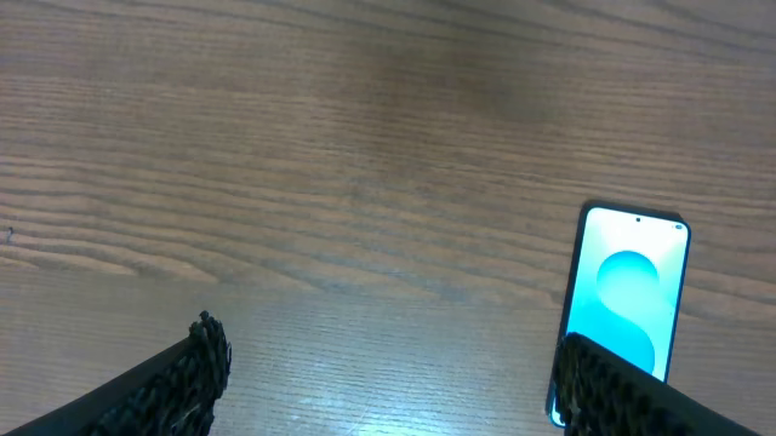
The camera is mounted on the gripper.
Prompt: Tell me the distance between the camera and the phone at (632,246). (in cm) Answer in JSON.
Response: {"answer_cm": 27.5}

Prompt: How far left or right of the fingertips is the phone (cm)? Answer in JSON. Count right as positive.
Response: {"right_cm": 17.0}

